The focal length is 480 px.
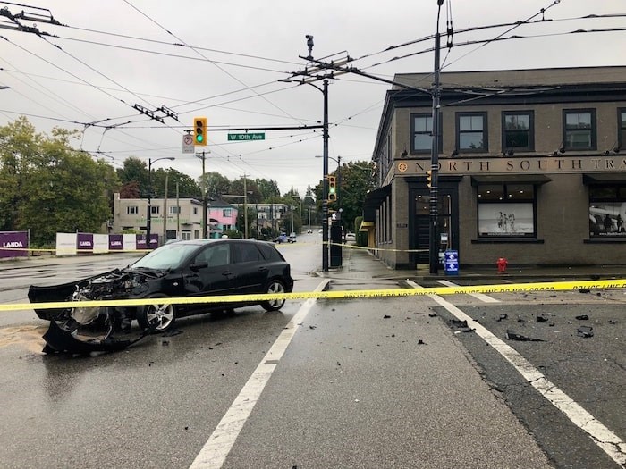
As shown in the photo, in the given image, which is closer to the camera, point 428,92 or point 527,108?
point 428,92

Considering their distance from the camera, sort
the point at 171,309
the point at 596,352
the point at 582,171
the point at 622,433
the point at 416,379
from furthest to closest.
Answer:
the point at 582,171, the point at 171,309, the point at 596,352, the point at 416,379, the point at 622,433

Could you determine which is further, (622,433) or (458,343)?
(458,343)

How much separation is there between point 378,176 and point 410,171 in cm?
1767

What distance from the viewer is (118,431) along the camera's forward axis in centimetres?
396

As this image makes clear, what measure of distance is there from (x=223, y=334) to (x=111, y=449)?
157 inches

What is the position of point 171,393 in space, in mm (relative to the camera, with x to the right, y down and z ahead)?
(-1446, 1624, 4859)

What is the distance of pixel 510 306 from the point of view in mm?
10000

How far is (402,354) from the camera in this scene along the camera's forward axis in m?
6.34

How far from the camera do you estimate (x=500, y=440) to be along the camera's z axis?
3725 mm

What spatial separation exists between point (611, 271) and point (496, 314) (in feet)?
39.1

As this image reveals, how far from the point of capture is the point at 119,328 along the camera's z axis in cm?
719

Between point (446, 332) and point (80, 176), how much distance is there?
5636 cm

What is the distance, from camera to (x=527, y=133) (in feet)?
67.4

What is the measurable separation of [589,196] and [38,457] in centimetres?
2212

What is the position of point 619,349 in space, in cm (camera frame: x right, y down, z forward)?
(412, 155, 640)

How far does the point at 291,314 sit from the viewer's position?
9.50 metres

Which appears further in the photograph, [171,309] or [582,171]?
[582,171]

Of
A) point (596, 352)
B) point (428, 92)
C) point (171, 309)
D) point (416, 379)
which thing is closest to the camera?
point (416, 379)

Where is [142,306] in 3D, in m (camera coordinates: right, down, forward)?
(-2.56, 1.09, 7.14)

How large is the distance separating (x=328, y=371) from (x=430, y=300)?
6.13 meters

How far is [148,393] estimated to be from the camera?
486cm

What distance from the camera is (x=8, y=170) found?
171 ft
